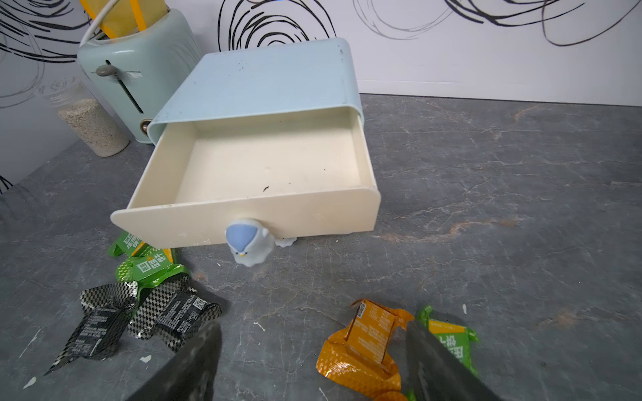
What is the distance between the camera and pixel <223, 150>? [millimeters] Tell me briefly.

Pixel <223, 150> has a depth from the camera of 222 millimeters.

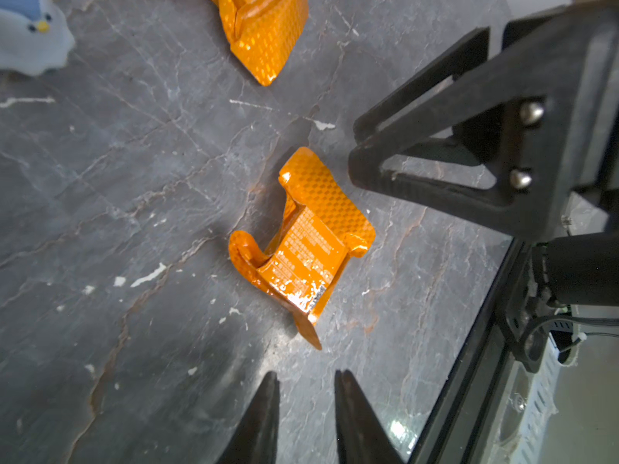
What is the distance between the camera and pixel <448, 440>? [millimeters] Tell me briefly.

Pixel <448, 440> has a depth from the camera of 175 millimeters.

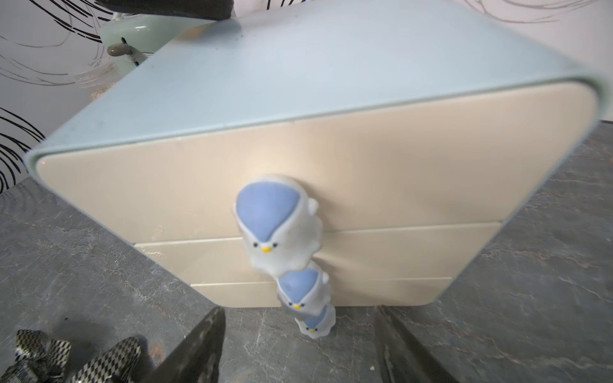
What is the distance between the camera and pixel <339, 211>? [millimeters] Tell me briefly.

Pixel <339, 211> has a depth from the camera of 82 millimeters.

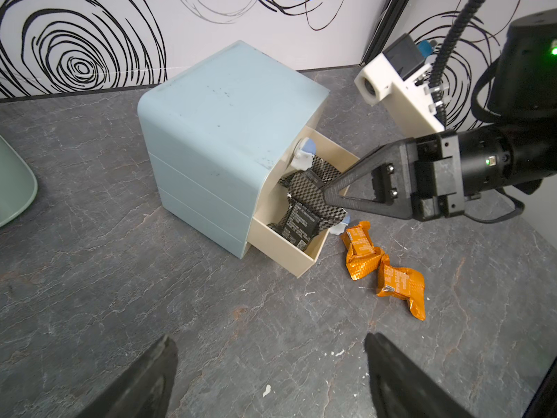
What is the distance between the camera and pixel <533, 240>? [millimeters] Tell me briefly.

Pixel <533, 240> has a depth from the camera of 495 millimeters.

